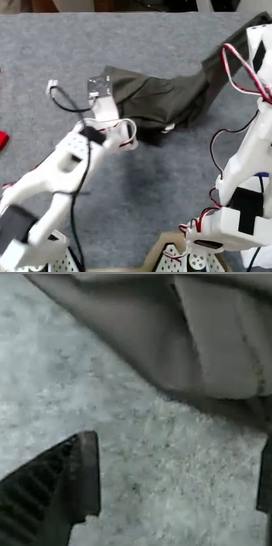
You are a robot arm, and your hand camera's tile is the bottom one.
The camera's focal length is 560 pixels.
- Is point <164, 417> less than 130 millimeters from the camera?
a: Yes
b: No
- b: No
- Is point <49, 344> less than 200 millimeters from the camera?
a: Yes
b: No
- a: Yes
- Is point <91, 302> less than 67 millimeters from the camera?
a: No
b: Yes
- a: No
